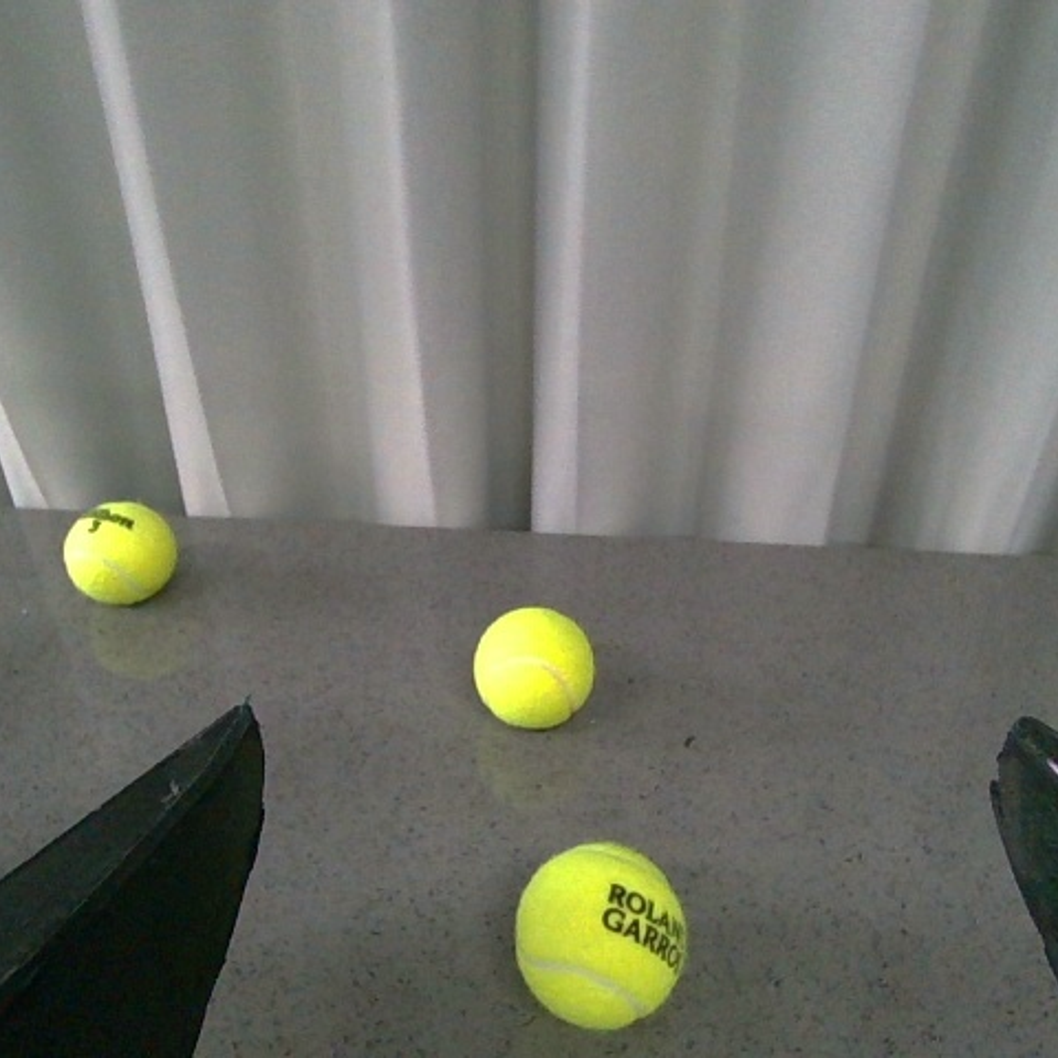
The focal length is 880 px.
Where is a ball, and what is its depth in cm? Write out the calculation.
Pixel: (602, 937)
Edges: (516, 935), (686, 935)
Apparent size = 686 - 516 = 170 px
Real size ≈ 6.6 cm
Depth = focal length · real size / apparent size = 880 · 6.6 / 170 = 34.2 cm
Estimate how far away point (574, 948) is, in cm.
32.2
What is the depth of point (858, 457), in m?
0.678
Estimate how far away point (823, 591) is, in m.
0.634
